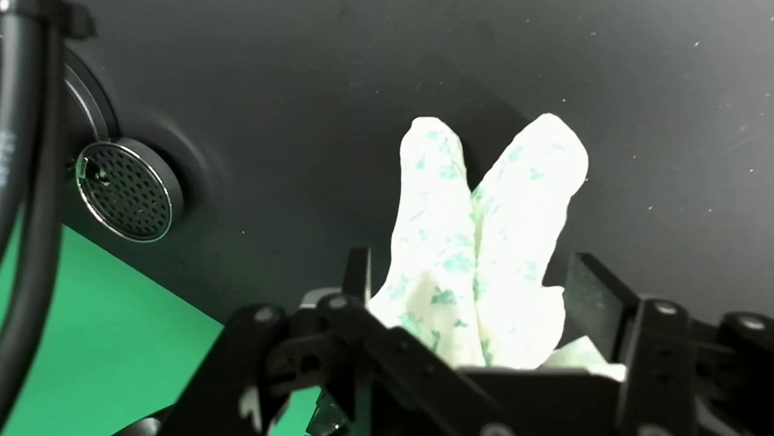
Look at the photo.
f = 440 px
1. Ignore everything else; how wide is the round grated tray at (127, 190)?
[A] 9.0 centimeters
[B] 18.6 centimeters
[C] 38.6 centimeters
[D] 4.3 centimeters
A
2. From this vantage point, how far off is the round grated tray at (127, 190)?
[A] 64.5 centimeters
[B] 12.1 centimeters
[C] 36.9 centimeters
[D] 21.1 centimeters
C
